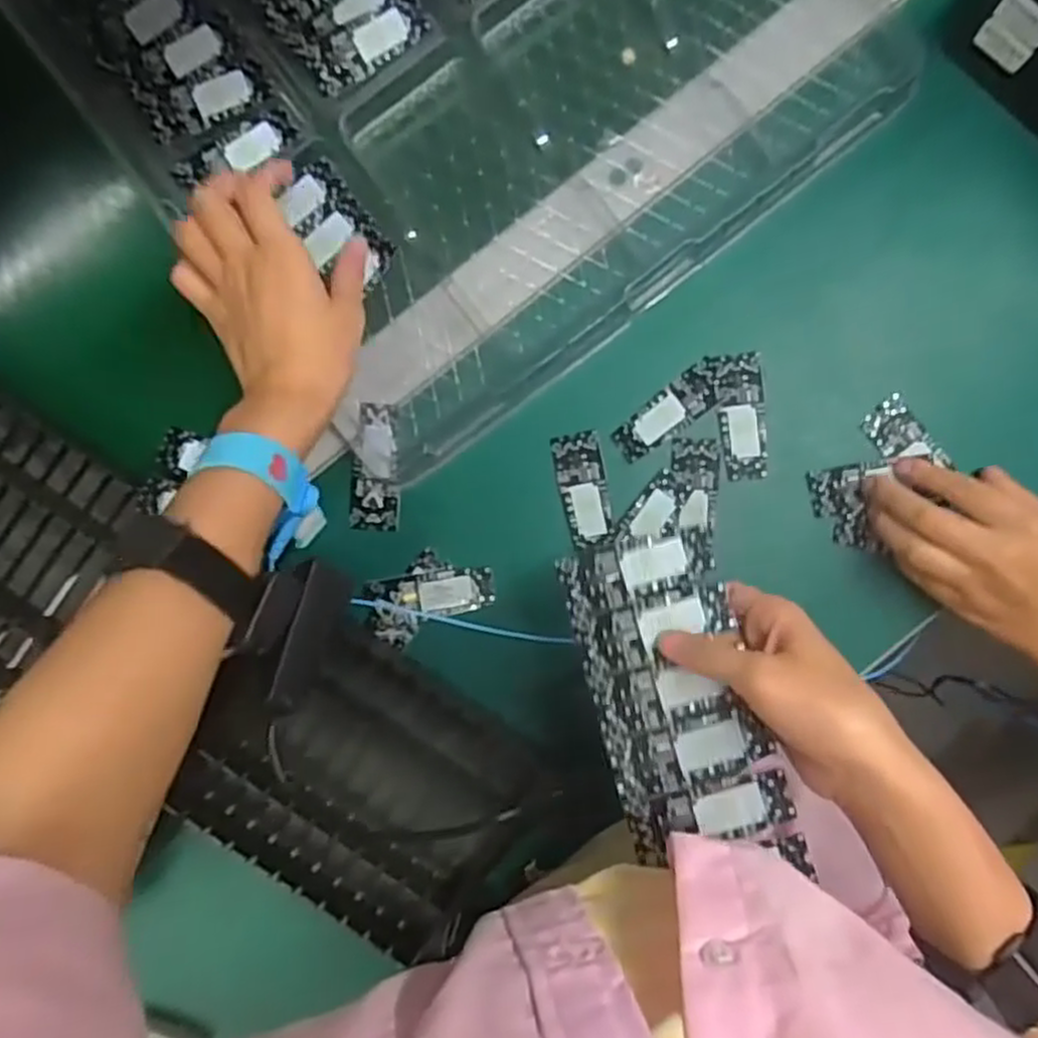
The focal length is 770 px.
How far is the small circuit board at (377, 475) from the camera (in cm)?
45.4
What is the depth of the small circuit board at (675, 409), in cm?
45.9
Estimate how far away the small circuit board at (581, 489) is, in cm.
45.6
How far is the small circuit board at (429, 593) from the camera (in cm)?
45.6
